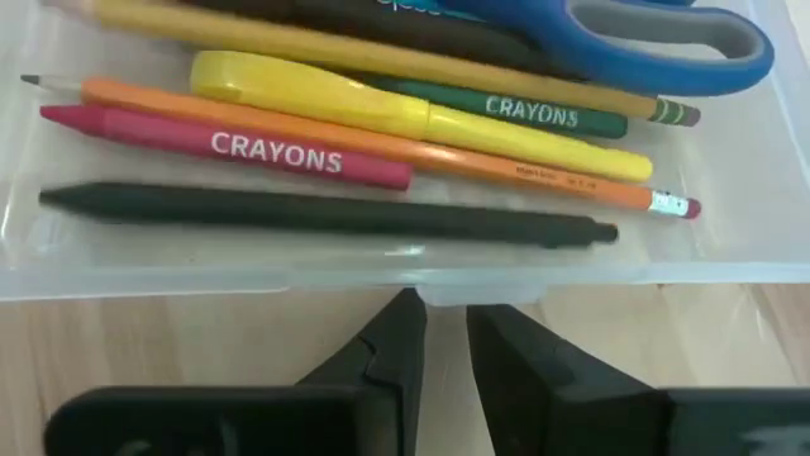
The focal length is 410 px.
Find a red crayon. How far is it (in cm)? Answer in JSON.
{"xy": [299, 156], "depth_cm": 9.8}
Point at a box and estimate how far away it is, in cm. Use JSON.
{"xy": [729, 162], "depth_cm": 14.4}
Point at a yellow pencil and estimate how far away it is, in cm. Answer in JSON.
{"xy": [211, 29], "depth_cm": 9.6}
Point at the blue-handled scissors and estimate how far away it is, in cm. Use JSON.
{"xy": [570, 24], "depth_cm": 10.0}
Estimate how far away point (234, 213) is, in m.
0.10
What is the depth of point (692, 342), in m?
0.12
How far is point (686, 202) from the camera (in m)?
0.13
